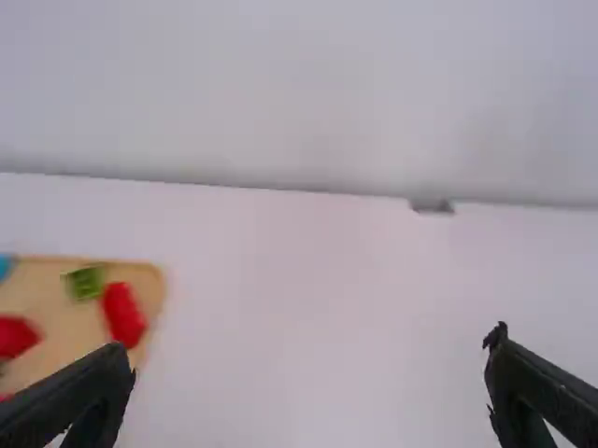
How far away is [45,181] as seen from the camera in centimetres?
53.9

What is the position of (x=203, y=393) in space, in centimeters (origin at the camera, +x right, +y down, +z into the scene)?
(-9.8, 15.6, 34.1)

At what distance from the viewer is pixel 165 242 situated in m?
0.469

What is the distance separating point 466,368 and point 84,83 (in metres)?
0.579

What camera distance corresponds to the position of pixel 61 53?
45.2cm

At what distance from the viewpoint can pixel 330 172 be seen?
1.854 feet

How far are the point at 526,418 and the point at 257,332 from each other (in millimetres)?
330

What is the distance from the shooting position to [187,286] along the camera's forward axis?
0.424m

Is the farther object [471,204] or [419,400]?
[471,204]

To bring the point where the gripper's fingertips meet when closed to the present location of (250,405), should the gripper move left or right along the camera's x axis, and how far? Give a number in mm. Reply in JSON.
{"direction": "left", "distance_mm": 52}

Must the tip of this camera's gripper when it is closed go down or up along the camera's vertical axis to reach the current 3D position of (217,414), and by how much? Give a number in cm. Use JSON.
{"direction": "down", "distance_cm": 13.5}

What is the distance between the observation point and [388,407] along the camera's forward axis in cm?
34.2

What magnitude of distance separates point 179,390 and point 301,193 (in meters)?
0.317

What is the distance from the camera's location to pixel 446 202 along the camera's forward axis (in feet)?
1.873

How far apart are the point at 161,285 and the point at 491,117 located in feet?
1.567

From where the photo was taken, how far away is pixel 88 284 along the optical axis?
0.395m

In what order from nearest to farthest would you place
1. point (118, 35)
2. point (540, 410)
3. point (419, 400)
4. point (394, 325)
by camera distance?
point (540, 410) → point (419, 400) → point (394, 325) → point (118, 35)

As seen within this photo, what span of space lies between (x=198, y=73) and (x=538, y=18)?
16.01 inches

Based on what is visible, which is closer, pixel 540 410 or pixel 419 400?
pixel 540 410

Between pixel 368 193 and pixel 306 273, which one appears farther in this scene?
pixel 368 193

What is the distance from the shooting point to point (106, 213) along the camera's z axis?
500mm

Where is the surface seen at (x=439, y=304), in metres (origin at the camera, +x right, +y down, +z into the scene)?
(0.155, 0.091, 0.427)

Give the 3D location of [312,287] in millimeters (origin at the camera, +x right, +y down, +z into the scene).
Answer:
(6, 72, 433)

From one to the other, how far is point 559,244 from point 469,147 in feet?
0.612

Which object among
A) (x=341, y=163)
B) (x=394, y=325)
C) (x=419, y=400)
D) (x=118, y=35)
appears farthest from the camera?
(x=341, y=163)

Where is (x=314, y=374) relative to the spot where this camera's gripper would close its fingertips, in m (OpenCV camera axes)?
(0.007, 0.111, 0.265)

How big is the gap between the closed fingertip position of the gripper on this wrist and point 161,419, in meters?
0.296
